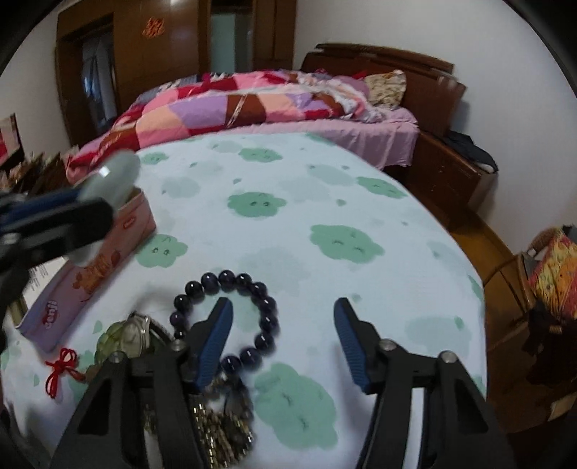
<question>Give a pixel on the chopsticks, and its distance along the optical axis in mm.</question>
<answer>Not in view.</answer>
<question>Where in the image can you see a desk?</question>
<answer>column 325, row 202</answer>
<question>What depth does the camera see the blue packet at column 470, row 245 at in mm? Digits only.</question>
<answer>Not in this picture.</answer>
